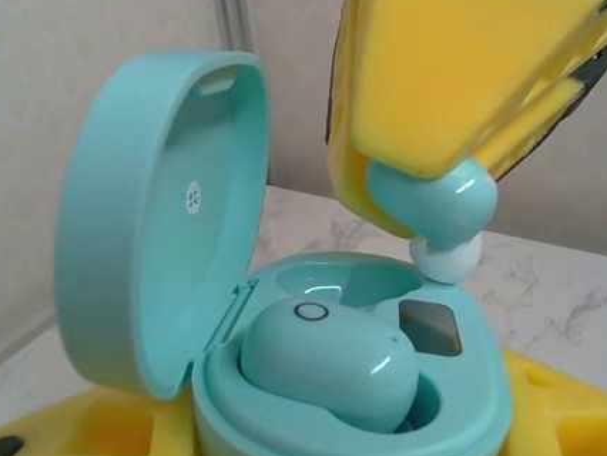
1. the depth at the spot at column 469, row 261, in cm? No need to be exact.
About 9 cm from the camera.
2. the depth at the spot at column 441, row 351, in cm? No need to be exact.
About 8 cm from the camera.
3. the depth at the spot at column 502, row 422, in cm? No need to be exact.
About 7 cm from the camera.
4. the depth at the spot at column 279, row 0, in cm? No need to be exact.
About 79 cm from the camera.
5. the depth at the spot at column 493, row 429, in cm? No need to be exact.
About 7 cm from the camera.
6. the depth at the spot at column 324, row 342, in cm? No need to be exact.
About 7 cm from the camera.
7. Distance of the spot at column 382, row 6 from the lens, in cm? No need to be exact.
Depth: 8 cm.
